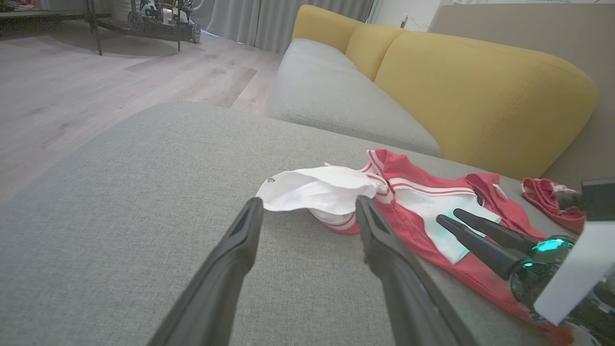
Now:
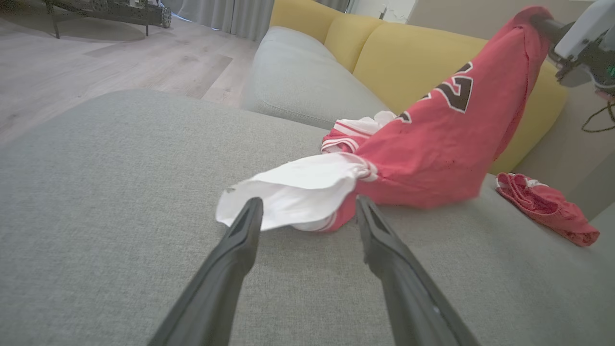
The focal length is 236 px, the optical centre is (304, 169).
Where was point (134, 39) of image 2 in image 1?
[167, 54]
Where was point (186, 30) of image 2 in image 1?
[214, 44]
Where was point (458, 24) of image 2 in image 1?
[481, 30]
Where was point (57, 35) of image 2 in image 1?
[100, 52]
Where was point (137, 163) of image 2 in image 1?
[189, 164]
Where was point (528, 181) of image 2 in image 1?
[555, 187]
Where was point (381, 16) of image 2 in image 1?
[402, 25]
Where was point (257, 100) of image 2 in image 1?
[284, 110]
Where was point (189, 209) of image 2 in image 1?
[236, 204]
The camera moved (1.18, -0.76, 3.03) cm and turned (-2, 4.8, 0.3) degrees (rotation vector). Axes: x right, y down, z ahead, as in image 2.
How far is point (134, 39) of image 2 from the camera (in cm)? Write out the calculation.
Match in image 1: (167, 54)
Lens distortion: too large to triangulate
Depth by eye ≈ 162.2 cm
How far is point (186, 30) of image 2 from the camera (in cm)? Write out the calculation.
Match in image 1: (214, 44)
Lens distortion: small
Without the rotation = (214, 44) rotated by (2, -4.8, -0.3) degrees = (188, 29)
Shift in x = 188 − 186 = 2 px, too small to triangulate
Depth by eye ≈ 232.1 cm
